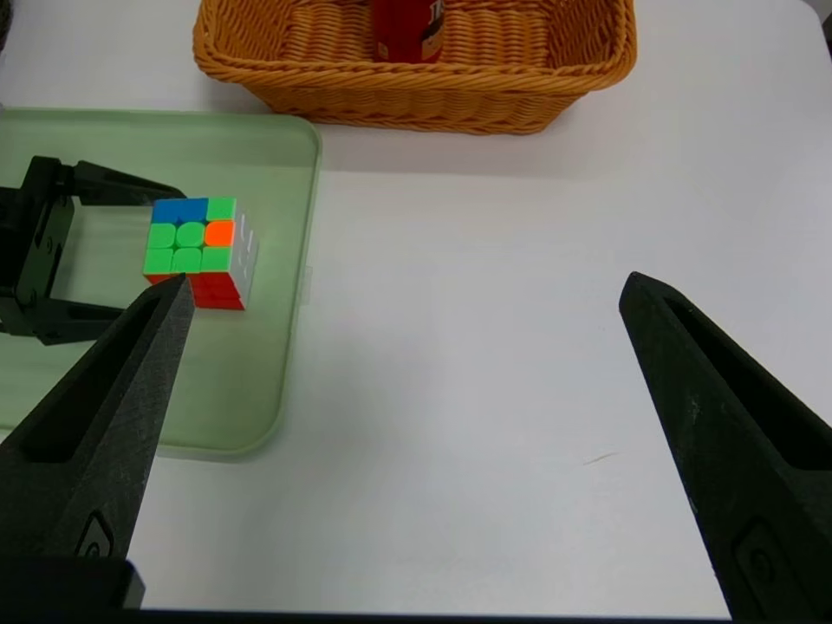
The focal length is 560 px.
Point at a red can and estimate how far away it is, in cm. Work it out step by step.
Location: (399, 31)
Edge pixels: (374, 31), (443, 31)
Apparent size = 443 - 374 = 69 px
Physical size ~ 5.2 cm
Depth = focal length * physical size / apparent size = 560 * 5.2 / 69 = 42.2 cm
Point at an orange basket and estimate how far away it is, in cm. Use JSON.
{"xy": [535, 50], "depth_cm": 47.2}
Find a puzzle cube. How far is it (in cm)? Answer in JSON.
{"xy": [203, 245], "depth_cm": 35.4}
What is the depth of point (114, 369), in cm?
9.3
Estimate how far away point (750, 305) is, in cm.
37.8
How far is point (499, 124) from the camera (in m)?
0.430
